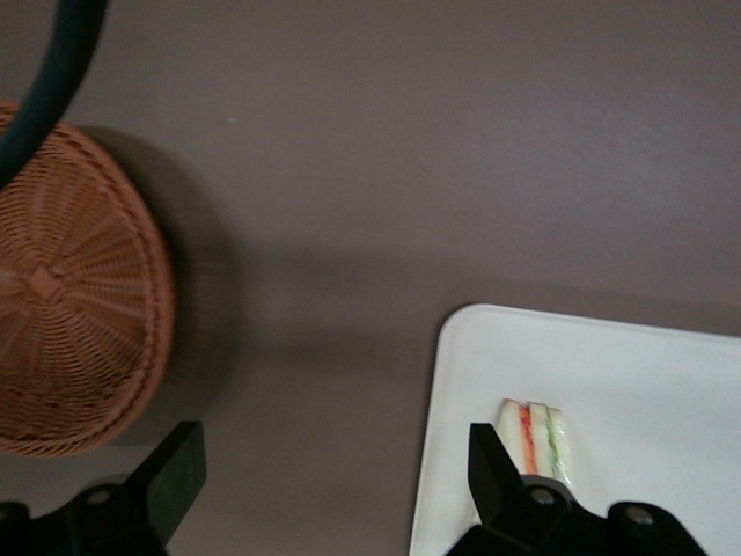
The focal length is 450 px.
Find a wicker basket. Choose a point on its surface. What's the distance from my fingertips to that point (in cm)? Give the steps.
Where the fingertips would meet: pixel (340, 427), depth: about 16.3 cm
Wicker basket: pixel (86, 275), depth: about 38.7 cm
Ahead = object depth - fingertip depth = 38.7 - 16.3 = 22.4 cm
Right of the fingertips: about -23.7 cm
Down from the fingertips: about -6.0 cm
Straight-line distance = sqrt(ahead^2 + right^2 + down^2) = sqrt(22.4^2 + (-23.7)^2 + (-6.0)^2) = 33.2 cm
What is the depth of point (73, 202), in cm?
37.9
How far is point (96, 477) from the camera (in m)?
0.447
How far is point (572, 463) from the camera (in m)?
0.364
